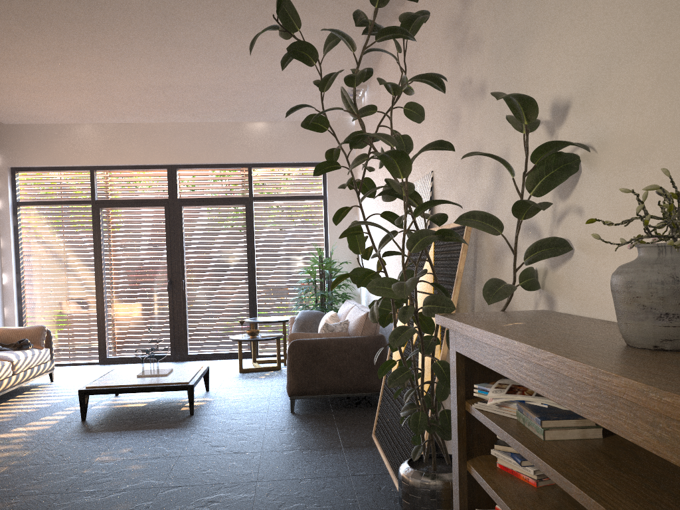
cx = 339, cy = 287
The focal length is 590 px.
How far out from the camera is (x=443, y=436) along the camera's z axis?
2.71 m

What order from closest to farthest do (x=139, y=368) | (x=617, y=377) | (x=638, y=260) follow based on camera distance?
(x=617, y=377), (x=638, y=260), (x=139, y=368)

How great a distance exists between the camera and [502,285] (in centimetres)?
218

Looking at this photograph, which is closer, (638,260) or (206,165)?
(638,260)

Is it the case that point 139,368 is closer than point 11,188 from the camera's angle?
Yes

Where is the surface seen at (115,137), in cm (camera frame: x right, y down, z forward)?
(-323, -216, 848)

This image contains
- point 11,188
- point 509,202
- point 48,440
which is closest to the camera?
point 509,202

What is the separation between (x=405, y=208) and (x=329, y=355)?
3.25m

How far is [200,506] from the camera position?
11.2ft

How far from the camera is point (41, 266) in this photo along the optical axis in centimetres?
863

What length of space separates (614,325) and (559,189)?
0.68 m

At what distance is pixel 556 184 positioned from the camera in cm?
207

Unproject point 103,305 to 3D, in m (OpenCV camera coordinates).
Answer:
(-3.48, 0.26, 8.65)

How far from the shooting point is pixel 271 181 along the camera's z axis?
8.86 metres

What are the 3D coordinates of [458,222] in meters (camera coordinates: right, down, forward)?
(0.46, -0.25, 2.28)

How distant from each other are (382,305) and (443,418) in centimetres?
75

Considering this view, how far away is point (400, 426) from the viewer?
386 centimetres

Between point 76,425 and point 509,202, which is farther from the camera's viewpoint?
point 76,425

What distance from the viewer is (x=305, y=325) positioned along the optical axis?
7203mm

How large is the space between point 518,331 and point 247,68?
17.1ft

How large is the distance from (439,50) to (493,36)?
1.04m

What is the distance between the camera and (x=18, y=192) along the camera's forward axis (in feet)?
28.1

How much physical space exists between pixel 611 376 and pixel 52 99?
7.43 meters
